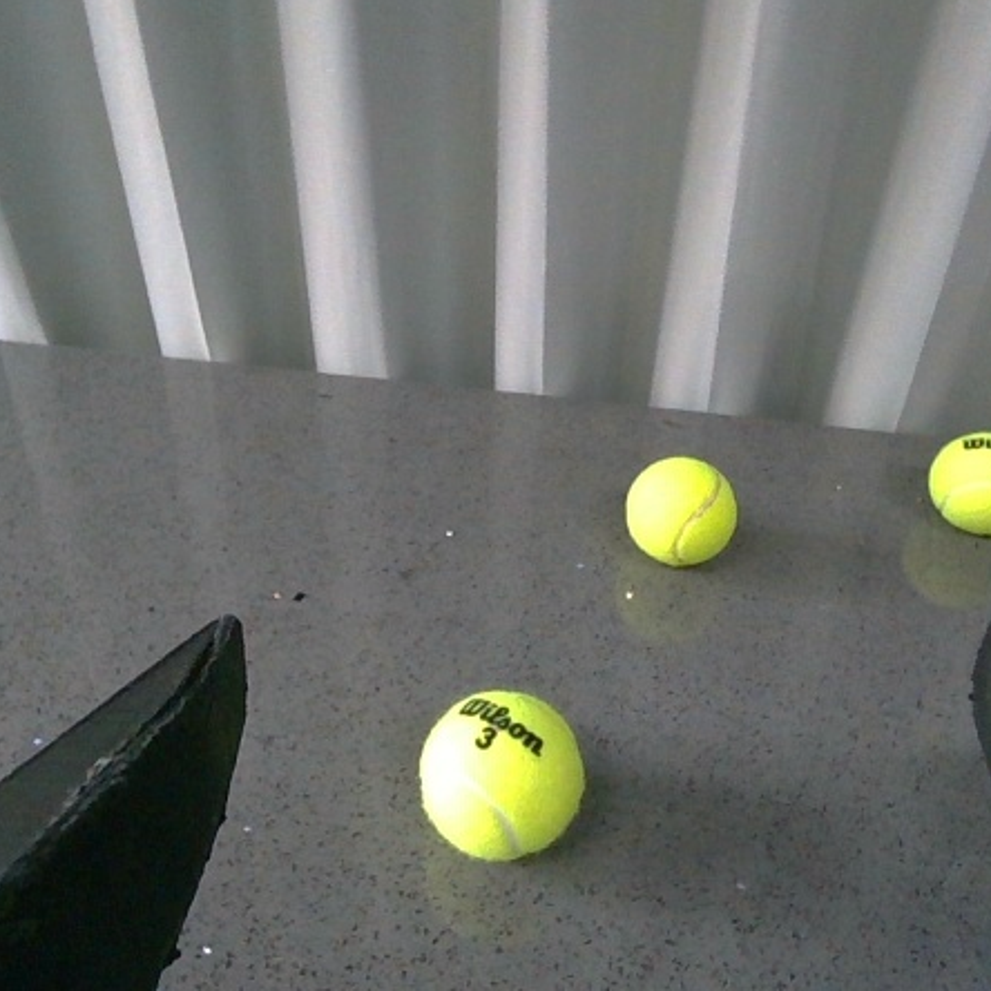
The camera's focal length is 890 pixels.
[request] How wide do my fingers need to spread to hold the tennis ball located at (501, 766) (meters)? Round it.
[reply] around 0.07 meters
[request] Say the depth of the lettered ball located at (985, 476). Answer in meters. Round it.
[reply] around 0.58 meters
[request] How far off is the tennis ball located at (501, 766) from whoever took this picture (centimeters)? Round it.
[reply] around 35 centimeters
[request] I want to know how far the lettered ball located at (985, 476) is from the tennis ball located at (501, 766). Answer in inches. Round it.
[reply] around 16 inches
